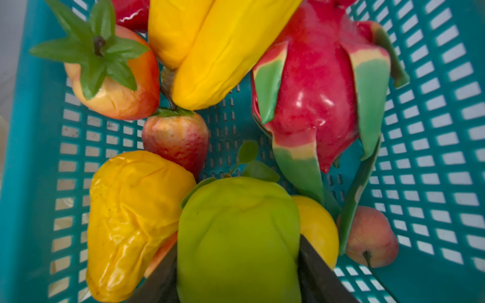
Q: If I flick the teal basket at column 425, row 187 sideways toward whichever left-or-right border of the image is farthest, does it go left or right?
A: left
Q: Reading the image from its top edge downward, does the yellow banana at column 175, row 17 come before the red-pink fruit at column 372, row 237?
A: yes
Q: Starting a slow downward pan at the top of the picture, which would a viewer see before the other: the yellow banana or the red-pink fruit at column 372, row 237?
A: the yellow banana
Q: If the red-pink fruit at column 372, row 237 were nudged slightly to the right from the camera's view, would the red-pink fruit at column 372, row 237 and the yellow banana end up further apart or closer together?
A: further apart
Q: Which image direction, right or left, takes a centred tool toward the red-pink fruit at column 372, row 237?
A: right
